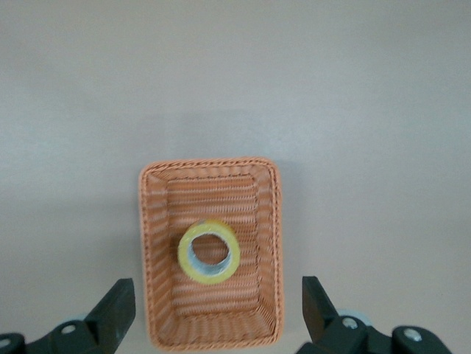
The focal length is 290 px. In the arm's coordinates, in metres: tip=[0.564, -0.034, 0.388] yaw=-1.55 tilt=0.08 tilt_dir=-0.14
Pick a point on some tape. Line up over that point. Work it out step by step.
Tape: at (204, 273)
Where the gripper would land: (227, 202)
Offset right in the image ≈ -0.043 m
Offset up in the image ≈ -0.126 m
Image right, in the arm's axes = (cos(yaw), sin(yaw)) = (cos(-1.55), sin(-1.55)) = (0.021, -1.000)
Image up, in the arm's axes = (-sin(yaw), cos(yaw)) = (1.000, 0.021)
Move = offset right × image right + offset up × image up = -0.043 × (0.021, -1.000) + (-0.126) × (1.000, 0.021) = (-0.127, 0.040) m
Target = tip + move = (0.564, -0.034) + (-0.127, 0.040) = (0.437, 0.006) m
Distance to move = √((-0.127)² + 0.040²) = 0.133 m
Lined up before the move (within 0.02 m)? 0.133 ≥ 0.02, so no
